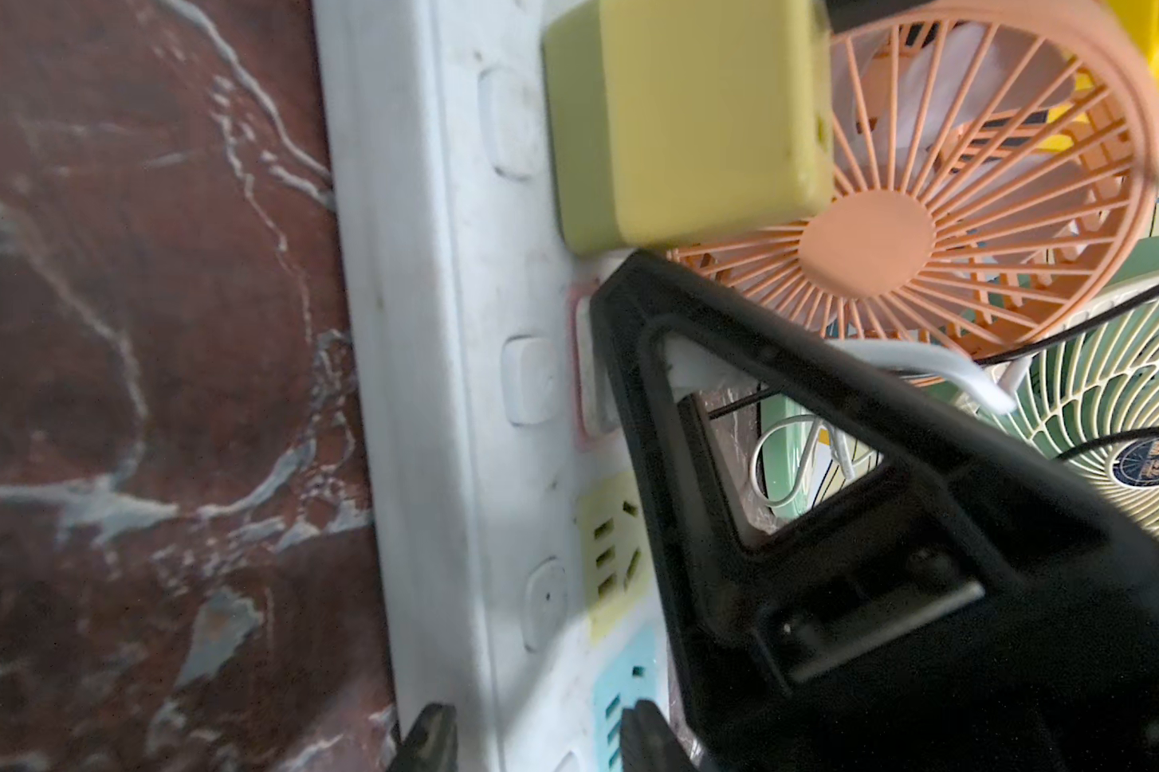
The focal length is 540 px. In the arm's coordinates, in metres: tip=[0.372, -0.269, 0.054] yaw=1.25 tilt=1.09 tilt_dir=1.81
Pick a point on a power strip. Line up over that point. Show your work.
Power strip: at (504, 489)
Where the gripper would land: (537, 722)
Gap right in the image: about -0.002 m
Gap up in the image: about 0.038 m
Image right, in the arm's axes = (cos(yaw), sin(yaw)) = (cos(1.25), sin(1.25)) = (0.315, 0.949)
Image up, in the arm's axes = (-sin(yaw), cos(yaw)) = (-0.949, 0.315)
Move = gap right * image right + gap up * image up = -0.002 * (0.315, 0.949) + 0.038 * (-0.949, 0.315) = (-0.037, 0.010) m
Goal = tip + move = (0.372, -0.269) + (-0.037, 0.010) = (0.335, -0.259) m
Length of the move = sqrt((-0.037)^2 + 0.010^2) = 0.038 m
Lined up before moving (within 0.02 m)? 0.038 >= 0.02, so no
